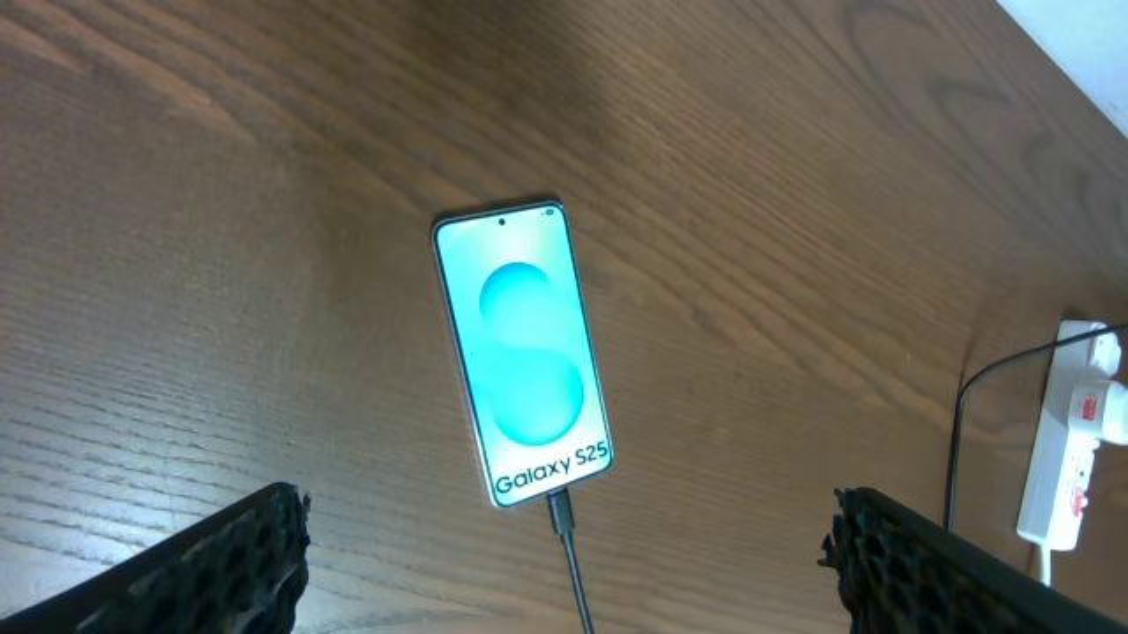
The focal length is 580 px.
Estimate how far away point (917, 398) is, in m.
0.437
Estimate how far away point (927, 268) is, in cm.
43.9
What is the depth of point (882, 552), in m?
0.083
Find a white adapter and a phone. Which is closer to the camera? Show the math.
White adapter: at (1083, 420), depth ≈ 47.9 cm
Phone: at (503, 247), depth ≈ 28.0 cm
Depths: 28.0 < 47.9
Closer: phone
